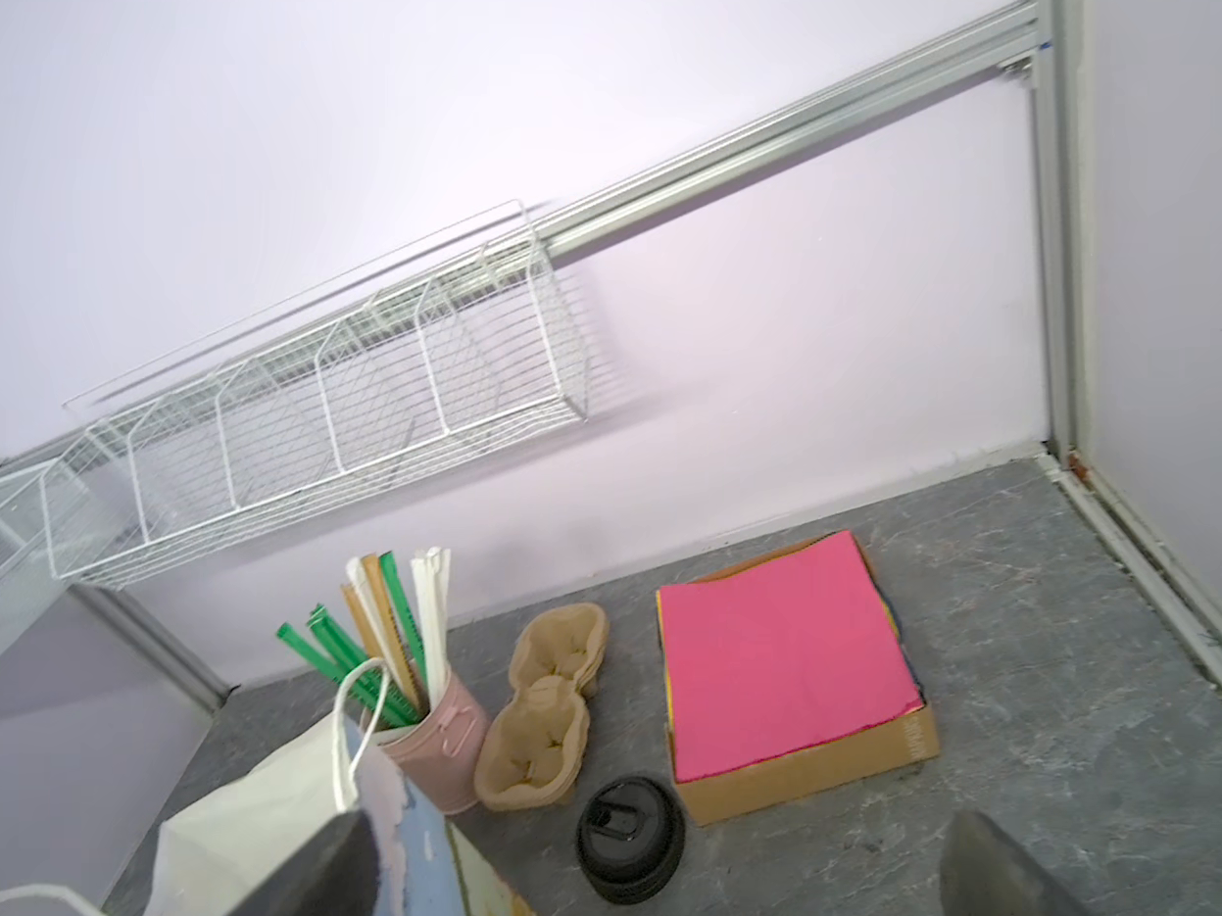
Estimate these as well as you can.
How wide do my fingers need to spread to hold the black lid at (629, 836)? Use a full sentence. Width-wise, the black lid at (629, 836) comes in at 8.6cm.
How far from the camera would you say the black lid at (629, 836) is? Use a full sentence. The range from the camera to the black lid at (629, 836) is 52.9cm.
